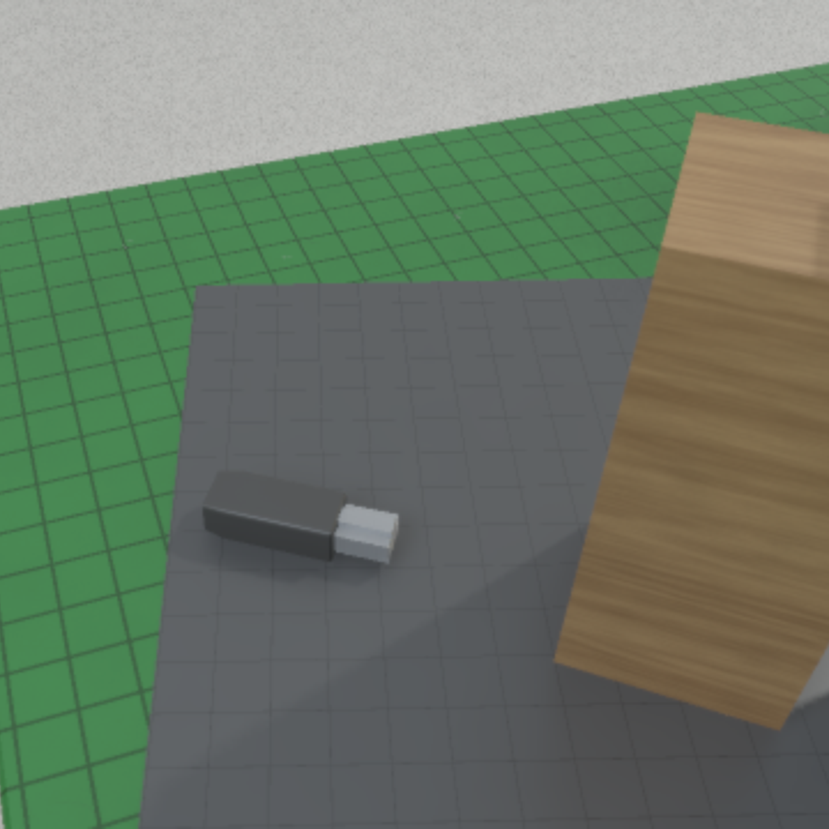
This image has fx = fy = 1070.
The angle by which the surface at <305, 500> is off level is 0 deg.
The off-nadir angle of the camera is 46 deg.
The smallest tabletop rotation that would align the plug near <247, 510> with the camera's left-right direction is 12 deg.
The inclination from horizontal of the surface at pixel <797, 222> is 0 deg.
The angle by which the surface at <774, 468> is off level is 90 deg.
